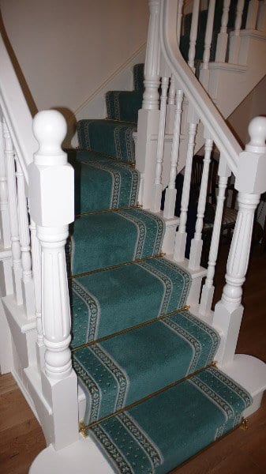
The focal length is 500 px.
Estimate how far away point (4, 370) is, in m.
2.251
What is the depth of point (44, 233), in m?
1.447
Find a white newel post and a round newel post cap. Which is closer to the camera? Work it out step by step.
White newel post: at (54, 269), depth ≈ 150.5 cm
Round newel post cap: at (50, 132), depth ≈ 134.7 cm
Comparison: 134.7 < 150.5
Answer: round newel post cap
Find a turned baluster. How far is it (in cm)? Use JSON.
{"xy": [13, 216], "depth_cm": 178.3}
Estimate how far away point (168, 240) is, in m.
2.397
